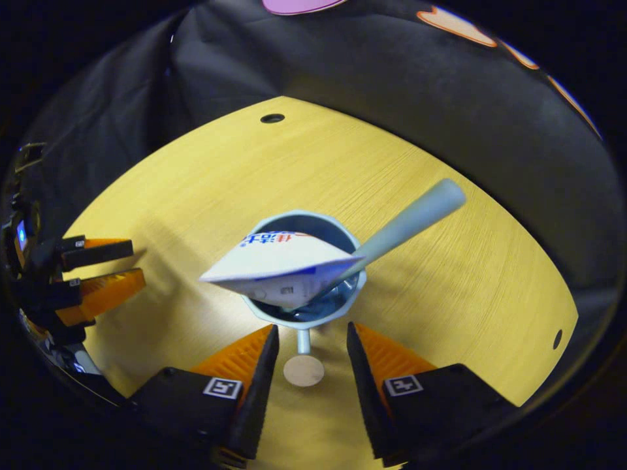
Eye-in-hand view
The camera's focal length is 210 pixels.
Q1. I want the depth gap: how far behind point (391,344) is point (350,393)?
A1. 5 cm

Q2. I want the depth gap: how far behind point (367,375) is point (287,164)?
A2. 24 cm

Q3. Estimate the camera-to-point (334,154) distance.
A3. 32 cm

